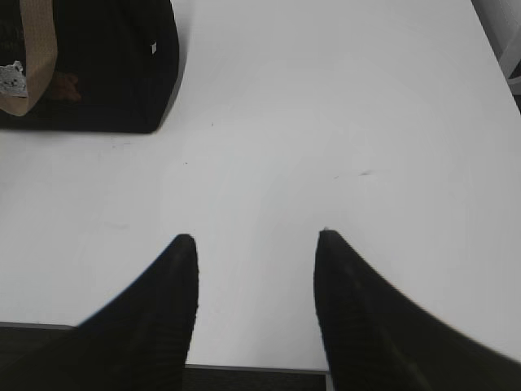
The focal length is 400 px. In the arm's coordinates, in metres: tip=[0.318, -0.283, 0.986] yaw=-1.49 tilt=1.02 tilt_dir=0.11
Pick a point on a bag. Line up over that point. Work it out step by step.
Bag: pixel (93, 64)
Going straight down, the gripper lands at: (265, 375)
Offset right in the image ≈ -0.149 m
Offset up in the image ≈ 0.245 m
Image right, in the arm's axes = (cos(yaw), sin(yaw)) = (cos(-1.49), sin(-1.49)) = (0.081, -0.997)
Image up, in the arm's axes = (-sin(yaw), cos(yaw)) = (0.997, 0.081)
Move = offset right · image right + offset up · image up = -0.149 · (0.081, -0.997) + 0.245 · (0.997, 0.081) = (0.232, 0.168) m
Goal = tip + move = (0.318, -0.283) + (0.232, 0.168) = (0.550, -0.115) m
Distance to move = √(0.232² + 0.168²) = 0.286 m
Lined up already (within 0.02 m)? 0.286 ≥ 0.02, so no
